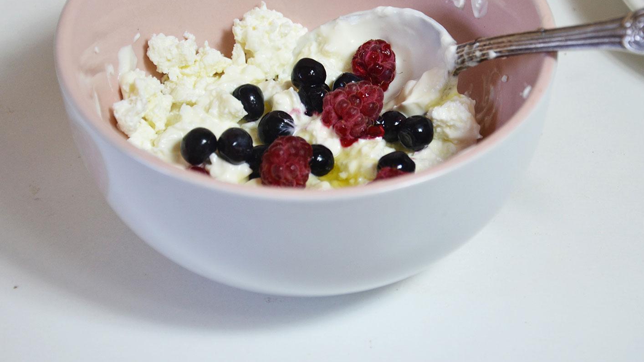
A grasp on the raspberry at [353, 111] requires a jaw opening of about 1.9 cm.
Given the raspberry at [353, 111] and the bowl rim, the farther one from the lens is the raspberry.
